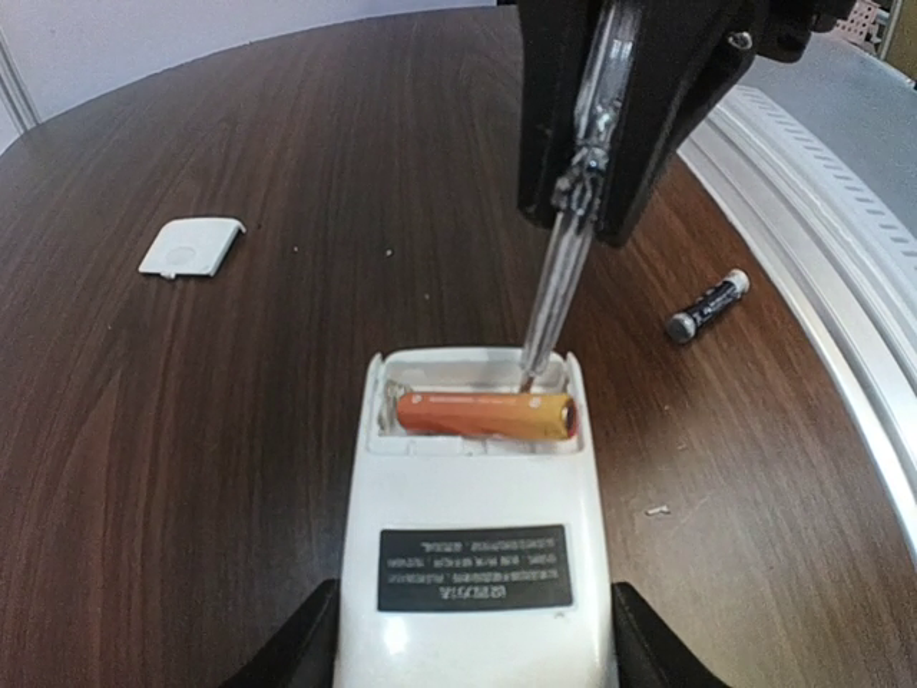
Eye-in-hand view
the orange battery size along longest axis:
0.040 metres
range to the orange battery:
0.106 metres
